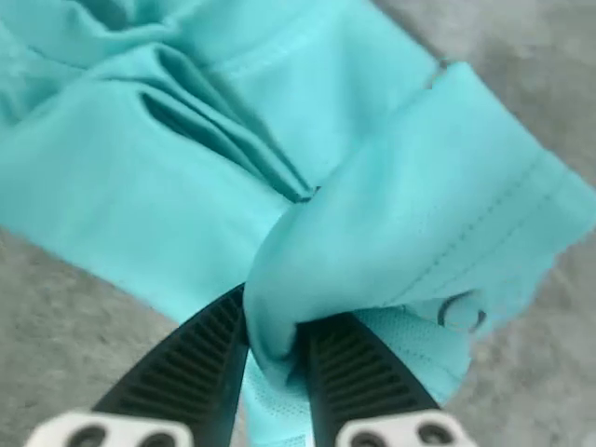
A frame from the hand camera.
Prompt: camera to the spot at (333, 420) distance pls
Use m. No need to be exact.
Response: 0.08 metres

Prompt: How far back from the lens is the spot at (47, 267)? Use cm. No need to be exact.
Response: 17 centimetres

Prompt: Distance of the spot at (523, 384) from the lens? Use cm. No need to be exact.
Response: 19 centimetres

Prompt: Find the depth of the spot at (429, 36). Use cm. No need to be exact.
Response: 13 centimetres

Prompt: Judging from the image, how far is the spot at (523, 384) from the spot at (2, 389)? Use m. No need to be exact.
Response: 0.24 metres

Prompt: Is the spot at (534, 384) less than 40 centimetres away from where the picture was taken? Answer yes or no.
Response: Yes

